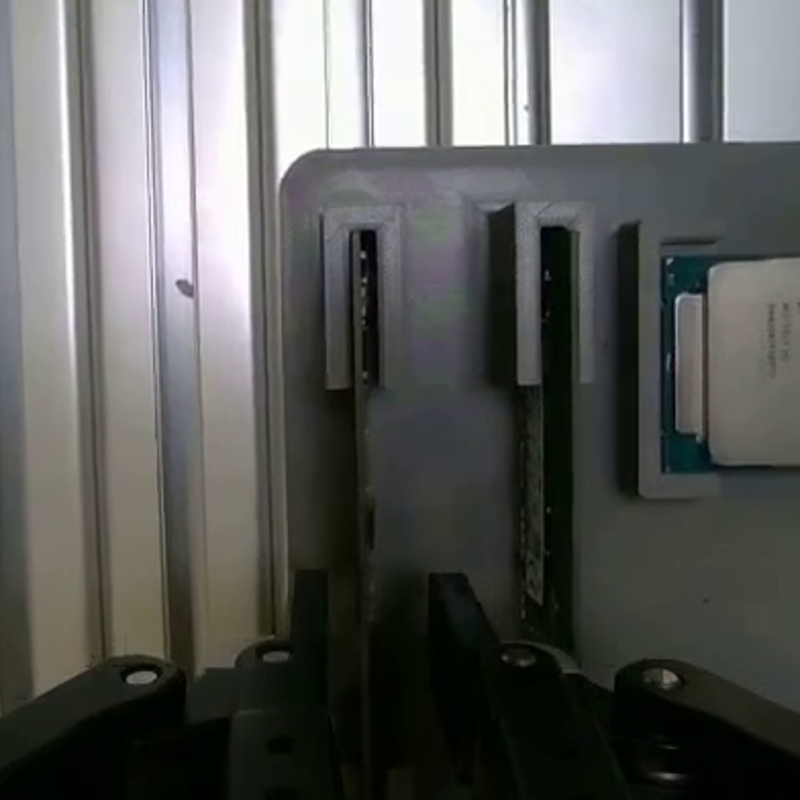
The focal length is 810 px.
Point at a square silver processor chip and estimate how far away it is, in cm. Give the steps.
Location: (794, 325)
Endpoints: (797, 258), (797, 464)
Apparent size = 464 - 258 = 206 px
True size ≈ 4.2 cm
Distance = focal length * true size / apparent size = 810 * 4.2 / 206 = 16.5 cm
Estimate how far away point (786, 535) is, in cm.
17.7
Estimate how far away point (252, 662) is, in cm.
10.7
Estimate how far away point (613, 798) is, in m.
0.07
